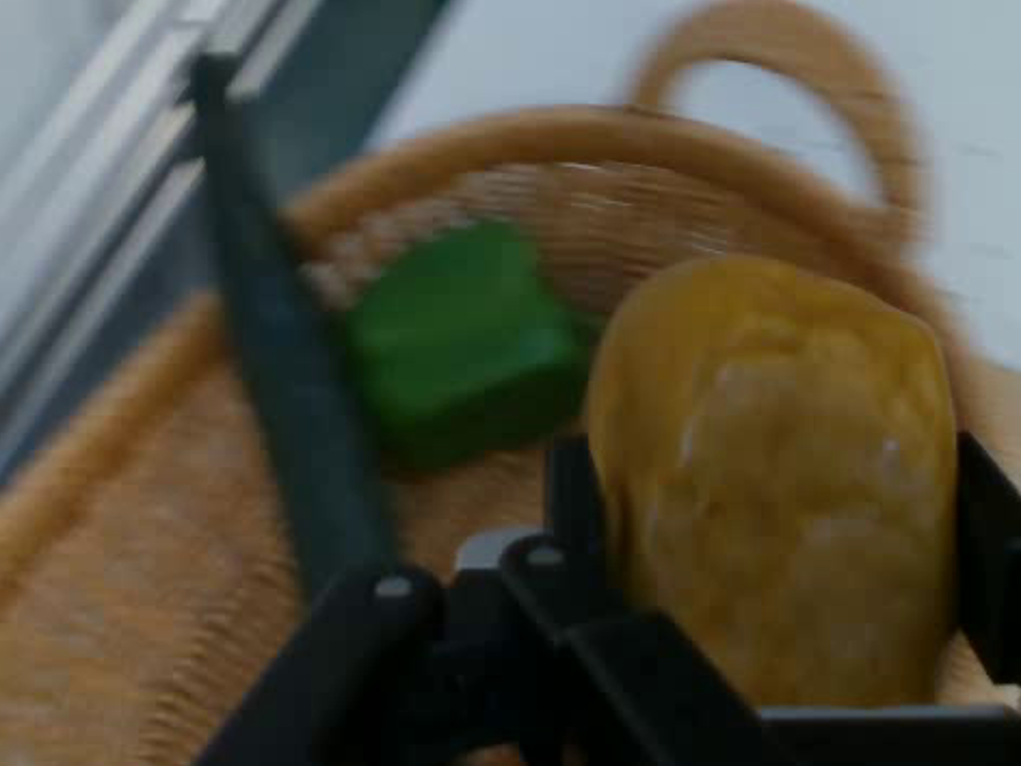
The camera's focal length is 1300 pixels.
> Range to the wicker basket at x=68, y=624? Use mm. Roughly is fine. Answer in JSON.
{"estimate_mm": 427}
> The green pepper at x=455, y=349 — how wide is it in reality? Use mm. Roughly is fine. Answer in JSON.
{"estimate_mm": 75}
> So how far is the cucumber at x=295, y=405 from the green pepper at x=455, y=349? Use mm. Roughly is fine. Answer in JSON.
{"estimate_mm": 54}
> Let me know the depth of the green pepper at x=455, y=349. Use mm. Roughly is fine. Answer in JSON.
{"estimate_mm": 421}
